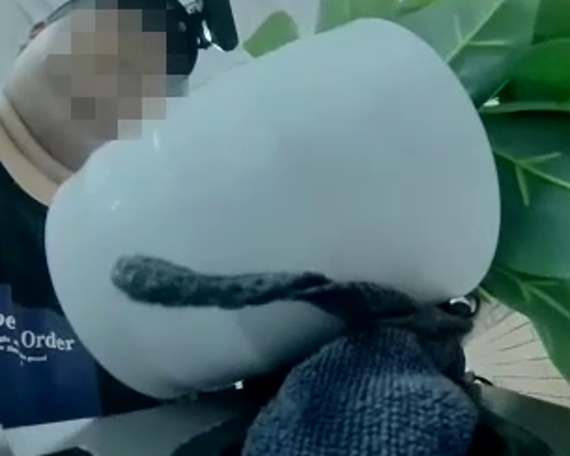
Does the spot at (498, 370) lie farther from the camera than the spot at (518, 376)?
Yes.
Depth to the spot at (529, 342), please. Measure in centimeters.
Approximately 60.5 cm.
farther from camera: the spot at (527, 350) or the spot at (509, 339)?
The spot at (509, 339).
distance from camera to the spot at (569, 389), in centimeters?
Approximately 40.6 cm.
